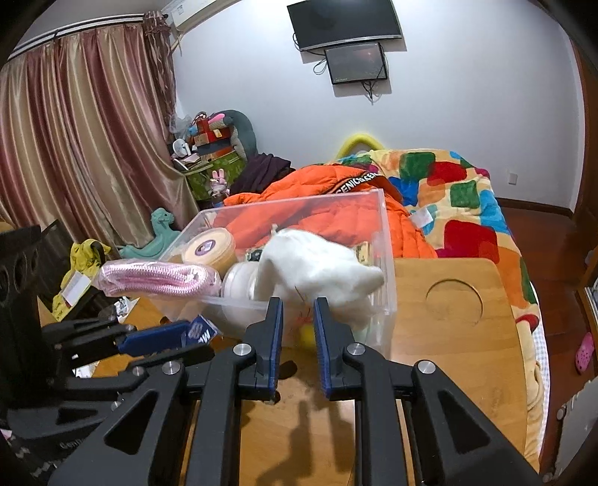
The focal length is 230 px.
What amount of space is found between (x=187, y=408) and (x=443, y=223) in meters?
0.65

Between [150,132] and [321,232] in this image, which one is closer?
[321,232]

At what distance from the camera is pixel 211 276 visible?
0.18 m

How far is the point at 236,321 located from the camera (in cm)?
18.8

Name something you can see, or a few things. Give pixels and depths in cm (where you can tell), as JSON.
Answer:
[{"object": "wall-mounted television", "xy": [344, 22]}, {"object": "quilted bed", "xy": [459, 194], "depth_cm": 53.8}]

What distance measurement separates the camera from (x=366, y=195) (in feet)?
0.81

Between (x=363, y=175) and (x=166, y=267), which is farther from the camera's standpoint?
(x=363, y=175)

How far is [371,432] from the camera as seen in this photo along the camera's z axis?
0.139 ft

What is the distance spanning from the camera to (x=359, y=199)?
252mm

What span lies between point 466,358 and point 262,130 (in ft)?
6.53

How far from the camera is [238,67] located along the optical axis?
1439 mm

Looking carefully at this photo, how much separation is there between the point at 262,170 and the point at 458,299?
3.373ft

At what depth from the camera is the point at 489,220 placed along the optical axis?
0.46 metres

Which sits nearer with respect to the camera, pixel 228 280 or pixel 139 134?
pixel 228 280

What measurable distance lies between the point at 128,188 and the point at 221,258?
1810 millimetres

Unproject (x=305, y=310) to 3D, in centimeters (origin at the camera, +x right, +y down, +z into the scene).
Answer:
(0.7, 3.9, 14.0)

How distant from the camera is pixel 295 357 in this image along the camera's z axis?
0.20 m

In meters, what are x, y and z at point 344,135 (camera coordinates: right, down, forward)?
(0.375, -0.854, 1.575)
